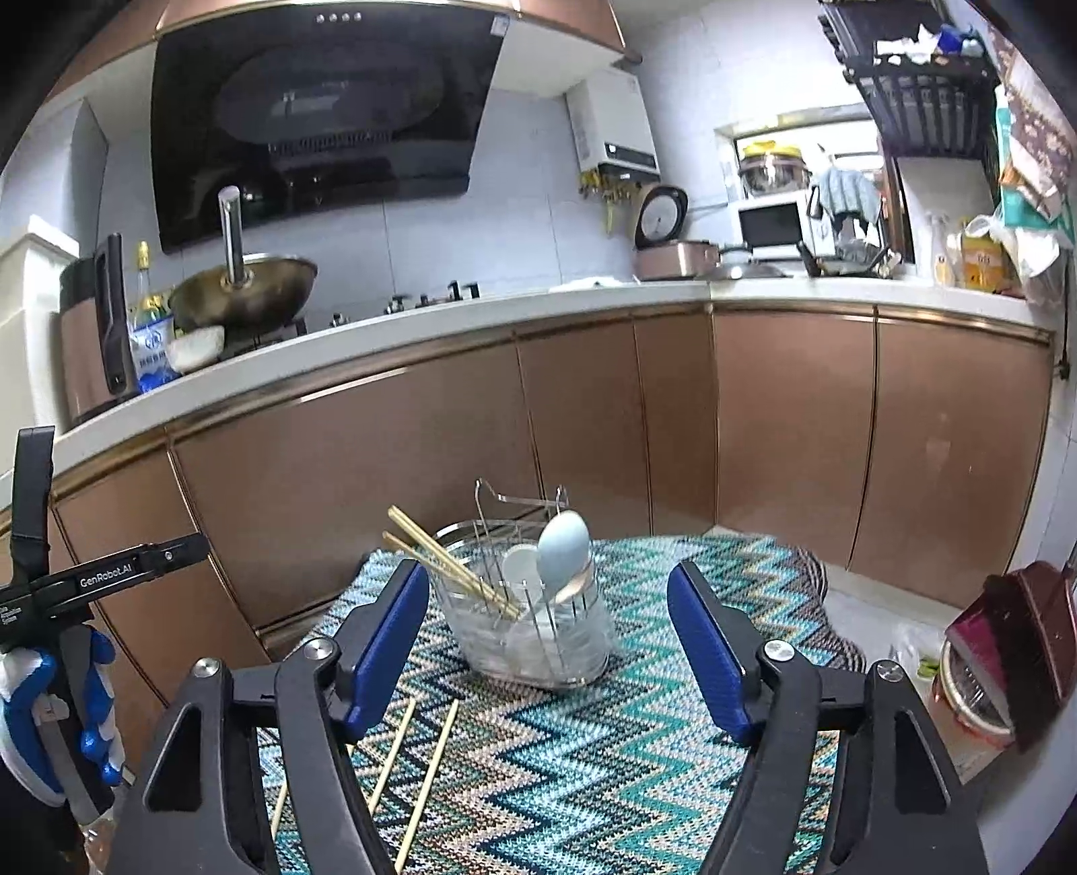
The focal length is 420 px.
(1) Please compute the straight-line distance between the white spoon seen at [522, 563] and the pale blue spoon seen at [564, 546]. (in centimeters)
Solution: Estimated: 6.0 cm.
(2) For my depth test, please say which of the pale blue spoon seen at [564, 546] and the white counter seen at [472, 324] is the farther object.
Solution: The white counter is further away.
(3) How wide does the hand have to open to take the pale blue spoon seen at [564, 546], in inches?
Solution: 1.7 in, roughly.
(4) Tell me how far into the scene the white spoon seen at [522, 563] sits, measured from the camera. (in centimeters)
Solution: It's roughly 31.3 cm from the lens.
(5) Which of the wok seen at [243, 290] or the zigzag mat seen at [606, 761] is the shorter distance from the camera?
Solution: The zigzag mat, I think.
